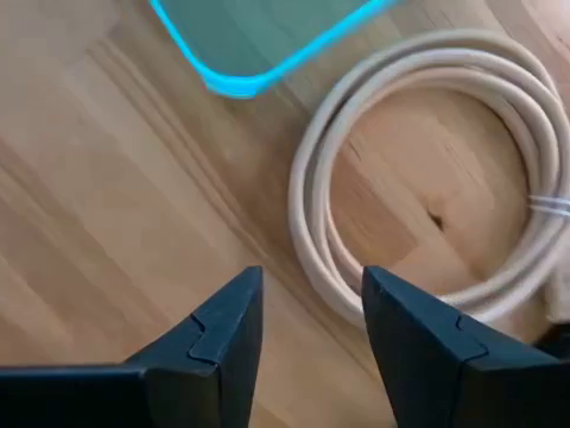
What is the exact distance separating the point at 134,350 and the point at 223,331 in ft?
0.458

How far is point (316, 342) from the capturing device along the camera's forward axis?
19.7 centimetres

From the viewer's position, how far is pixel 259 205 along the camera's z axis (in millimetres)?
186

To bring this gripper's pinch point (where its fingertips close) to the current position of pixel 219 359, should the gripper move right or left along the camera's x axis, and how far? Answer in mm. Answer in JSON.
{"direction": "left", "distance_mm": 20}

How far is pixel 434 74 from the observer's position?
18.1 centimetres

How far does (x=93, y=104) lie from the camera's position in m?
0.172

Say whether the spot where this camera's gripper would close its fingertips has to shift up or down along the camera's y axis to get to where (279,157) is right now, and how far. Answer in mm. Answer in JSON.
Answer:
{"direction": "up", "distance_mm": 46}

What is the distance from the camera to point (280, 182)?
18.6 centimetres

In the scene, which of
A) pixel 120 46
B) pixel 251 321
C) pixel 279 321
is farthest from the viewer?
pixel 279 321

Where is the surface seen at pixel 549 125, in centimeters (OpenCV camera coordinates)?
(12.8, -4.3, 18.6)

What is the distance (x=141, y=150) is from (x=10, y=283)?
8.5 cm

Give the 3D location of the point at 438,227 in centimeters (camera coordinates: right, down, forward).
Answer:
(7.9, 0.7, 19.8)

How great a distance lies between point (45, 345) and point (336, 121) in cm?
17.0

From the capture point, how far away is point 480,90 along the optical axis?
189 mm

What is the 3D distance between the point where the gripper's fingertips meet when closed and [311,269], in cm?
7.1

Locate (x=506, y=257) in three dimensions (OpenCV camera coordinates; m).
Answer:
(0.118, 0.023, 0.205)

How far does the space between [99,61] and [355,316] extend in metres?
0.166

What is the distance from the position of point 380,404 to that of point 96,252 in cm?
16.4

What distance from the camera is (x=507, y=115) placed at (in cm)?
19.3

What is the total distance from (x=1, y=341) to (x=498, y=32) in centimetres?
28.0

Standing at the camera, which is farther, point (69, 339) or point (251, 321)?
point (69, 339)

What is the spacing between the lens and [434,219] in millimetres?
197

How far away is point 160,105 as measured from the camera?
0.577 feet

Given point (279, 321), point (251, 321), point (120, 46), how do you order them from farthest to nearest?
point (279, 321) > point (120, 46) > point (251, 321)

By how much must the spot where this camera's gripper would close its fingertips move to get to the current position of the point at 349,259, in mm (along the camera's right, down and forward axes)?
(22, 4, 80)

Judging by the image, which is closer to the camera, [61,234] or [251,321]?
[251,321]

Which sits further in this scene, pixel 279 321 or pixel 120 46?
pixel 279 321
